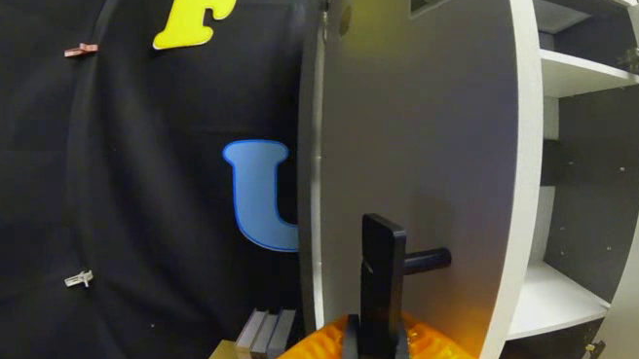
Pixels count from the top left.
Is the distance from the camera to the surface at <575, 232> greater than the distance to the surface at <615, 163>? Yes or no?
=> yes
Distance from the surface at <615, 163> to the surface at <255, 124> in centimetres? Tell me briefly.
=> I'd say 78.7cm.
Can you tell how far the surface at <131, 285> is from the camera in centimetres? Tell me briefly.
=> Approximately 79.8cm.
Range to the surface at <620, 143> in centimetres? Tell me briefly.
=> 34.4cm or so.
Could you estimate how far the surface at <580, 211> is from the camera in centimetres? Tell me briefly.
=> It's 46.9cm away.
